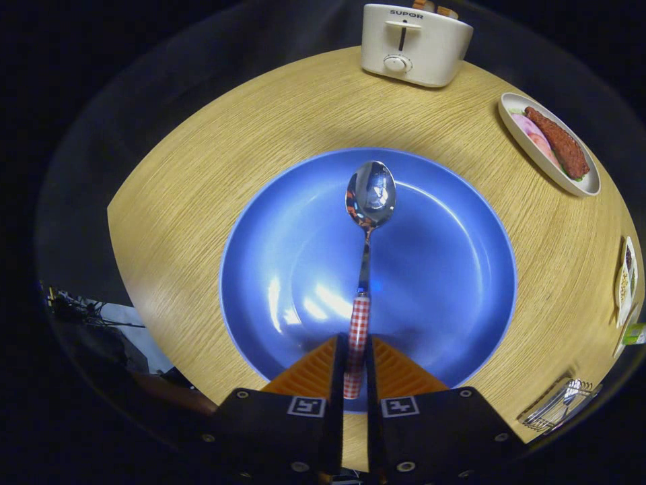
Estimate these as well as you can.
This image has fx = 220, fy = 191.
**Question:** At what distance from the camera does the plate @ [270, 269] appear in inches? Format: JSON
**Answer:** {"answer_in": 6.3}

**Question:** At what distance from the camera does the surface at [394, 255] appear in inches? Format: JSON
**Answer:** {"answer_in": 6.0}

**Question:** At what distance from the camera does the spoon @ [369, 203] appear in inches? Format: JSON
**Answer:** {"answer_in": 5.7}

**Question:** At what distance from the camera does the surface at [241, 308] appear in inches? Format: JSON
**Answer:** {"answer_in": 5.7}

